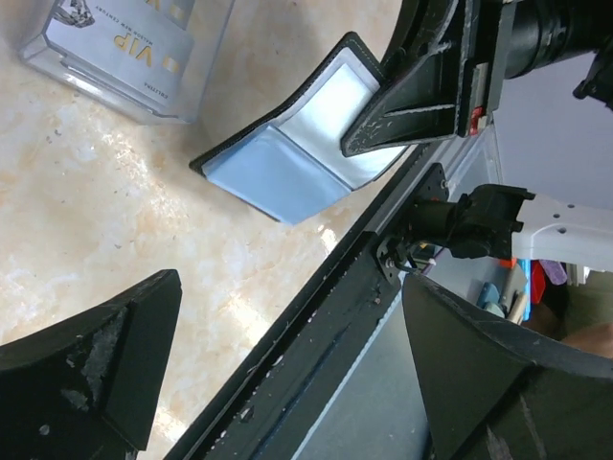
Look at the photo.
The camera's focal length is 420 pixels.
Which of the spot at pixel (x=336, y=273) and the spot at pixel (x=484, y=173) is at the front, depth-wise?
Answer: the spot at pixel (x=336, y=273)
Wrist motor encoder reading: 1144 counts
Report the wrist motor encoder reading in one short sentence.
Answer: The wrist motor encoder reads 1144 counts.
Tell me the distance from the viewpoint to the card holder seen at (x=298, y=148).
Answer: 0.282 m
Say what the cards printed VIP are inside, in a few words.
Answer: A clear plastic box
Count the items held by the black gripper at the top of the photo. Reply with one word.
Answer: One
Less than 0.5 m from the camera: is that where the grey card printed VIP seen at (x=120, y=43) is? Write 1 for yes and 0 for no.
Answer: 1
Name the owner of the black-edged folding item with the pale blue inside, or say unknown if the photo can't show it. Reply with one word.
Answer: Unknown
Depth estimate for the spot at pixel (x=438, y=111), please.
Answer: 0.293 m
